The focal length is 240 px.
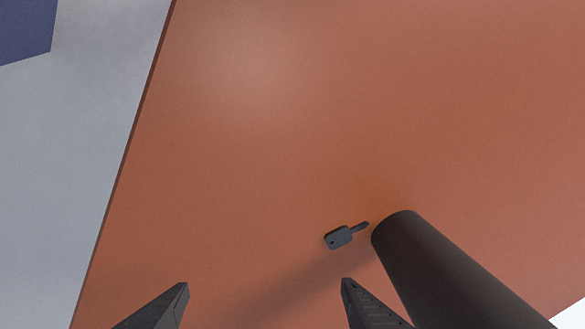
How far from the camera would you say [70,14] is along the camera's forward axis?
65.2 cm

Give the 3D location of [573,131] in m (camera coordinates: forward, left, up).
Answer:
(0.240, -0.281, 0.033)

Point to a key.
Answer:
[343,235]

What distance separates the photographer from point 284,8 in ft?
0.380

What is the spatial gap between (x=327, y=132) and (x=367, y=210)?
0.097 metres

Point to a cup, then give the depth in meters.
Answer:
(445,281), 0.170 meters

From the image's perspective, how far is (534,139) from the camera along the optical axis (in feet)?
0.751

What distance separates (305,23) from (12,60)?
2.614 feet

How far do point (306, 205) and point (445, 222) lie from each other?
18.0 cm

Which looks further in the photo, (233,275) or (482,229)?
(482,229)

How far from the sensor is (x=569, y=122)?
229mm

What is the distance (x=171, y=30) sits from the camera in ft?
0.356

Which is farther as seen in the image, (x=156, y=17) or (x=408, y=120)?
(x=156, y=17)

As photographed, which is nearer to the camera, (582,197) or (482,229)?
(482,229)

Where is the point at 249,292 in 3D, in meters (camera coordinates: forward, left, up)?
(0.239, 0.042, -0.128)

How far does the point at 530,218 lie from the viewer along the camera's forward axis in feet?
1.067

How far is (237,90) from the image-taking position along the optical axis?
130mm

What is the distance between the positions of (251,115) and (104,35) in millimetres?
836

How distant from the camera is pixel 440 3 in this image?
13.5 centimetres
